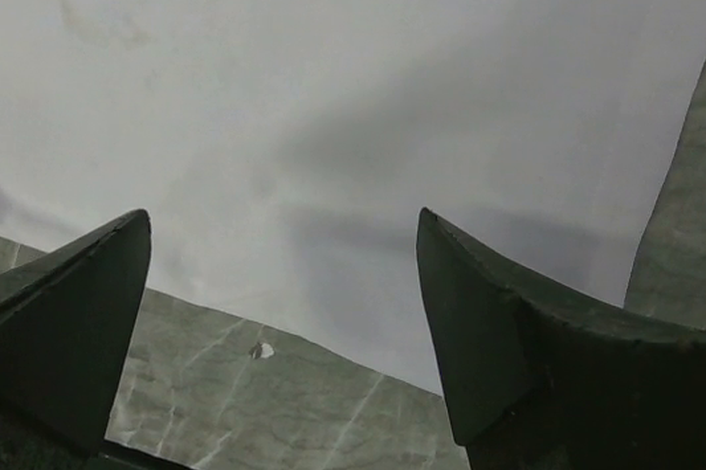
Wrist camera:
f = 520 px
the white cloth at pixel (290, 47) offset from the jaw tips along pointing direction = 8.0 centimeters.
